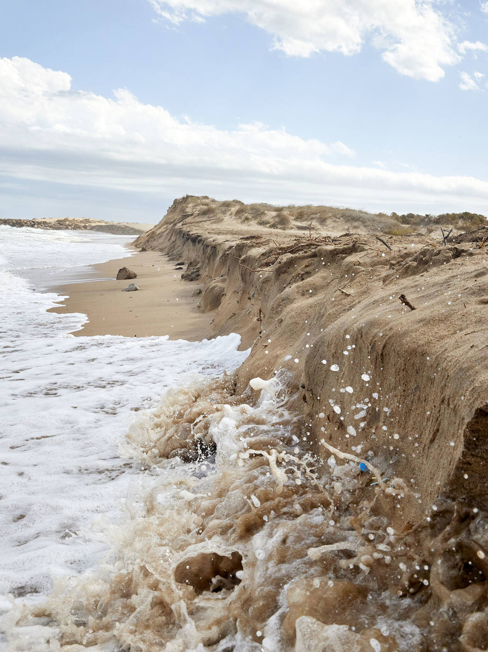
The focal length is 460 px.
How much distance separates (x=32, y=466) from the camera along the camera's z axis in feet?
11.5

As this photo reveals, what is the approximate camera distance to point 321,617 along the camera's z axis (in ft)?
5.52

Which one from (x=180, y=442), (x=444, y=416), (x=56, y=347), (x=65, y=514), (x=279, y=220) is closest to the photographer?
(x=444, y=416)

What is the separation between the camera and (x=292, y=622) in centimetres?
171

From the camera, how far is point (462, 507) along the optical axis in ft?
5.22

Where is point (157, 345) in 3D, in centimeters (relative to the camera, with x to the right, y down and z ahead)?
(-131, 29, 690)

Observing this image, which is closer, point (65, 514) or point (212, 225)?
point (65, 514)

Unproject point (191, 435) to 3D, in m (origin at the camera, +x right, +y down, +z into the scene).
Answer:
(-0.43, 0.89, 3.76)

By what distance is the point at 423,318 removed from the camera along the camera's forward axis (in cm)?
241

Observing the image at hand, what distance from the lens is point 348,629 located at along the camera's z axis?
1603 mm

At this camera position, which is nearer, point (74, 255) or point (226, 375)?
point (226, 375)

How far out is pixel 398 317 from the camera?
103 inches

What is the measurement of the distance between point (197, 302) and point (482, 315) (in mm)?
7893

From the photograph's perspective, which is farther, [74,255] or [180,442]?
[74,255]

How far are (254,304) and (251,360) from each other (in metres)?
1.99

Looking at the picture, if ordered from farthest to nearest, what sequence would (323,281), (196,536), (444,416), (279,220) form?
(279,220) > (323,281) > (196,536) > (444,416)

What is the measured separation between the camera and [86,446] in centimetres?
386

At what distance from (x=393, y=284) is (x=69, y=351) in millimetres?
4804

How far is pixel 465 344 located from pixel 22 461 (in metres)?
3.26

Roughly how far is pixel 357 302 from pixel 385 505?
1888 mm

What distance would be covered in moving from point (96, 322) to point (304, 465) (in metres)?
6.42

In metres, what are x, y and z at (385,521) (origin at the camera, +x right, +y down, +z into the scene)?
(0.61, 0.83, 1.96)

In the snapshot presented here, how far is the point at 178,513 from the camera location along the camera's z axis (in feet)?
8.80
